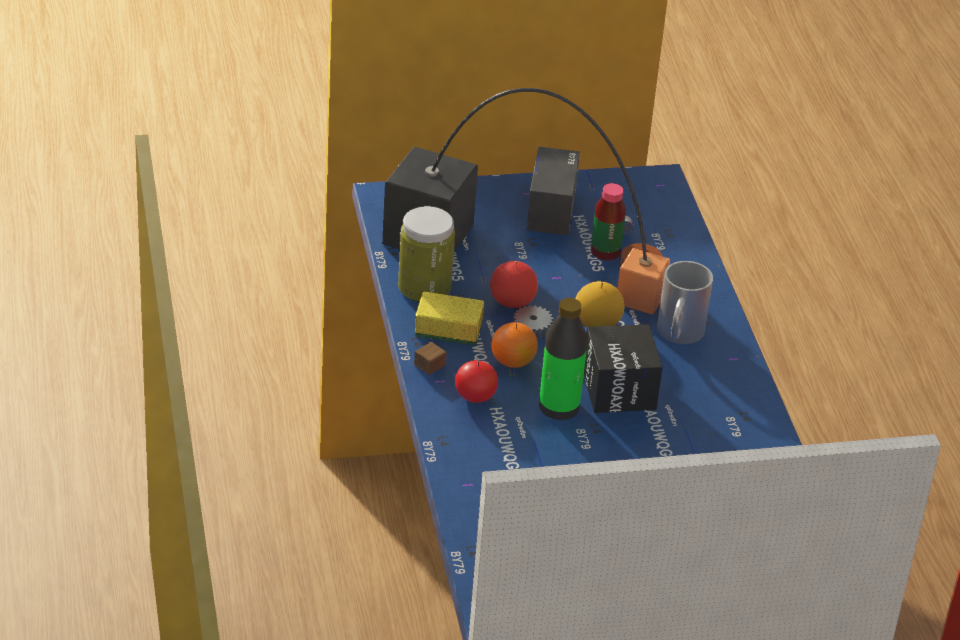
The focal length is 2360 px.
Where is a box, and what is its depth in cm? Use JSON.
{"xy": [553, 190], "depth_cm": 359.8}
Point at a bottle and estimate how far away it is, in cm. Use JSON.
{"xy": [609, 224], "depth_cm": 355.2}
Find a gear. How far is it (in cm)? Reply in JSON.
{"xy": [534, 319], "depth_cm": 345.4}
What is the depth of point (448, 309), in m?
3.413
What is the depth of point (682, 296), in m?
3.395
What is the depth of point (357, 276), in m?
4.089
